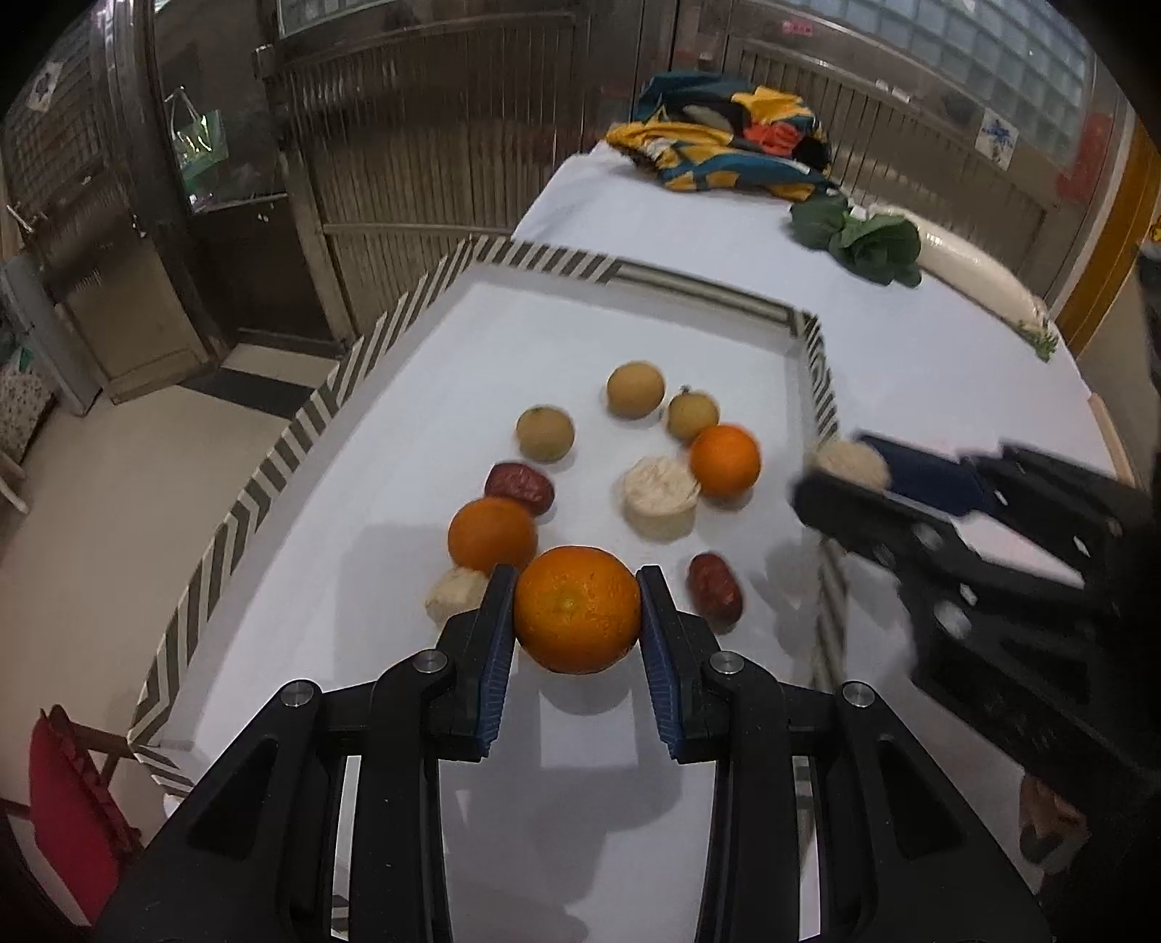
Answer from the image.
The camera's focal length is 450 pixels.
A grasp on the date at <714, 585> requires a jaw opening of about 1.9 cm.
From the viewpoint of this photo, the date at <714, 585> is 15.1 cm away.
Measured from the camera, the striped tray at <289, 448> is 16.0 cm away.
